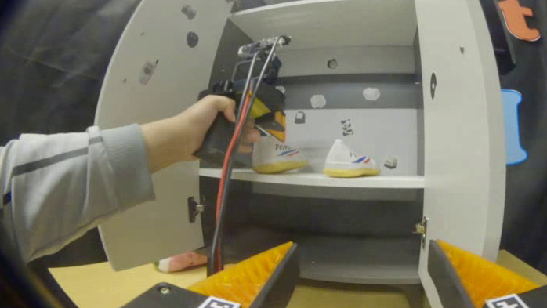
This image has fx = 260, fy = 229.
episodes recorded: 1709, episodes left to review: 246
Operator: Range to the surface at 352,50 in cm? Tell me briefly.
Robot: About 68.7 cm from the camera.
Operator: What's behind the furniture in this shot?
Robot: Dark, wrinkled fabric hangs behind it.
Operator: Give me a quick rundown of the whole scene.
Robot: An open pale cabinet with two doors has a pair of white shoes on its middle shelf. A person's arm in a light grey sleeve reaches in from the left, holding a dark device with red and black cables. Two gripper fingers with orange pads show at the bottom of the frame.
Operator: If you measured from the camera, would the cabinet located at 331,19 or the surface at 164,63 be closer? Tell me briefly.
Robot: Closer: the surface at 164,63
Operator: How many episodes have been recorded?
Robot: 1709 episodes
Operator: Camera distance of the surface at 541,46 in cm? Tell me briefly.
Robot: Somewhere near 46.3 cm.
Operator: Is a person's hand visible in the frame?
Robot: Yes, reaching in from the left.
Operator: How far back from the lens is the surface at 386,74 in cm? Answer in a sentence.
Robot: The depth is 64.0 cm.
